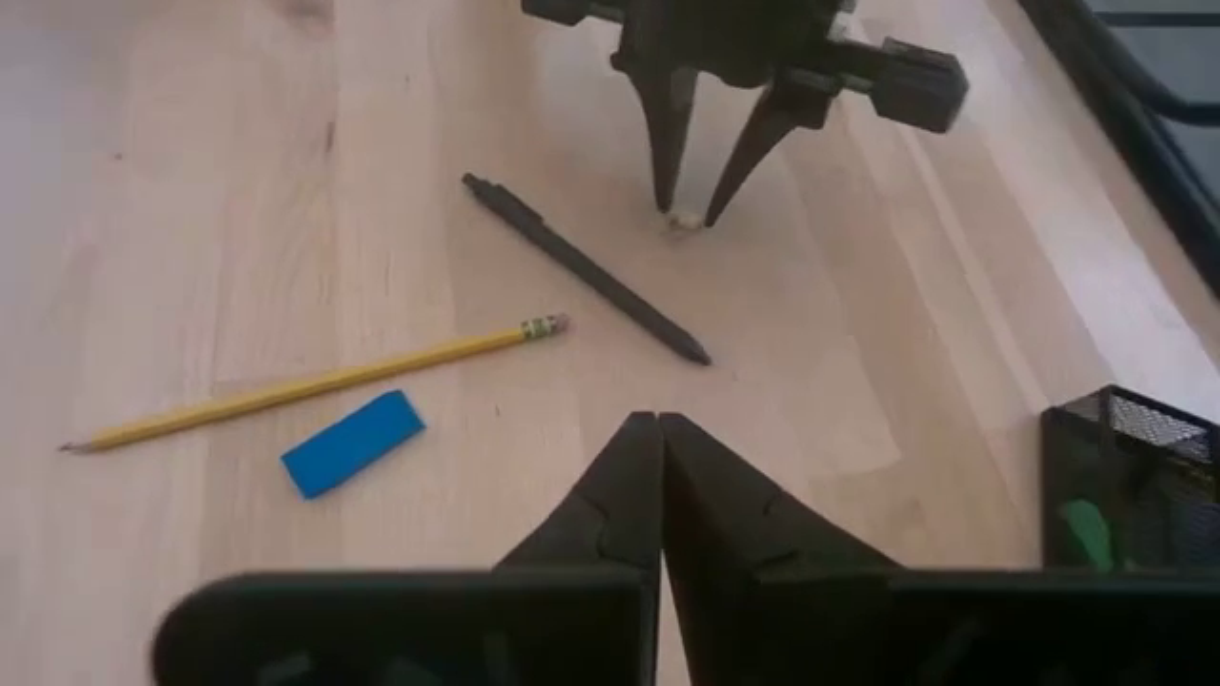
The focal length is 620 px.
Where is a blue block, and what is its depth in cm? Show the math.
Location: (353, 443)
Endpoints: (339, 421), (366, 467)
Size in pixels = √((366 − 339)² + (467 − 421)²) = 53 px
True size ≈ 2.1 cm
Depth = focal length × true size ÷ size in pixels = 620 × 2.1 ÷ 53 = 24.6 cm
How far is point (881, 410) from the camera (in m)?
0.285
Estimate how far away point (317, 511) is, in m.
0.226
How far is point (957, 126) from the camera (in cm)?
38.3
